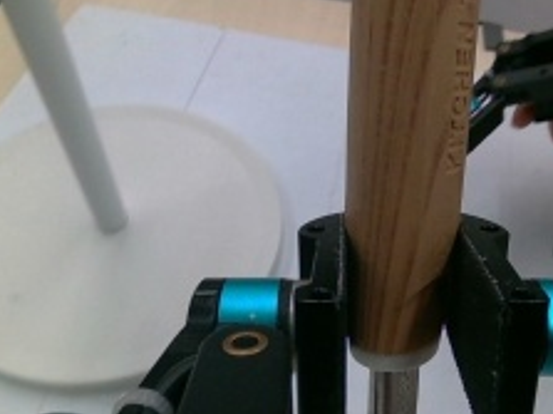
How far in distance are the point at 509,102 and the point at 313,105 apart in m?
0.17

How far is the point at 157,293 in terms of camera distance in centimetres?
31.6

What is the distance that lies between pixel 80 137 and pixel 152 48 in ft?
0.68

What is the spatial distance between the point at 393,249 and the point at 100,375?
247mm

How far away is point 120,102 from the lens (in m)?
0.43

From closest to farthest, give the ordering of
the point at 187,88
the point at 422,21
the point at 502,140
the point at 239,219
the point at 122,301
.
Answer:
the point at 422,21
the point at 122,301
the point at 239,219
the point at 502,140
the point at 187,88

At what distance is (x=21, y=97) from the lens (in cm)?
42.7

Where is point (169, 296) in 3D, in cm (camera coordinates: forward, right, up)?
(31.4, -5.9, -5.1)

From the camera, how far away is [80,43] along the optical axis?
470 millimetres

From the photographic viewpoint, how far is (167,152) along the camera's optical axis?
38.4 cm

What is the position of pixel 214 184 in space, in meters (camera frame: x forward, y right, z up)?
(0.367, -0.040, 0.014)

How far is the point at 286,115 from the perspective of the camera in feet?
1.39

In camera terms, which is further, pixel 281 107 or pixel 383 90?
pixel 281 107

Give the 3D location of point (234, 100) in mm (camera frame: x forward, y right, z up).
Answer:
(431, -31, 82)

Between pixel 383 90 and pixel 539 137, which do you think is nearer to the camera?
pixel 383 90

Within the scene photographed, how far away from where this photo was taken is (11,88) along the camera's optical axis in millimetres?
466

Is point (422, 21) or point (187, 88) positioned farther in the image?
point (187, 88)

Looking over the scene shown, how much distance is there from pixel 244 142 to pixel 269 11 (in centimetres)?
20.4

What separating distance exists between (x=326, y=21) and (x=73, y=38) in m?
0.22

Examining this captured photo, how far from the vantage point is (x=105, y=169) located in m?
0.31

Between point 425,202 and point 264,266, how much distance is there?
0.25 metres

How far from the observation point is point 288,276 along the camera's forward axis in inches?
13.15

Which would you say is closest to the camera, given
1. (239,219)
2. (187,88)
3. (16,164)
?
(239,219)
